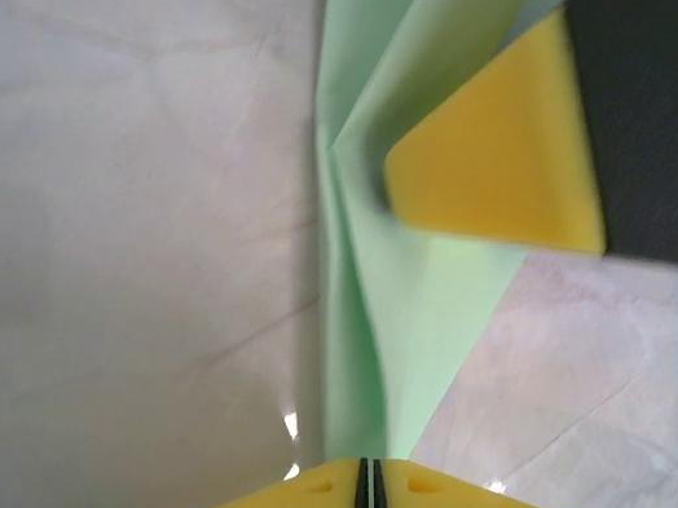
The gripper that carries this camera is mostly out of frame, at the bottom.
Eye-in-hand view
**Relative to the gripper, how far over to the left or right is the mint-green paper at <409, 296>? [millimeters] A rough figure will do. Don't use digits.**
right: nine millimetres

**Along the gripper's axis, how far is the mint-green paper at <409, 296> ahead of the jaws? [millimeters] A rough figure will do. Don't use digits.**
thirty-six millimetres

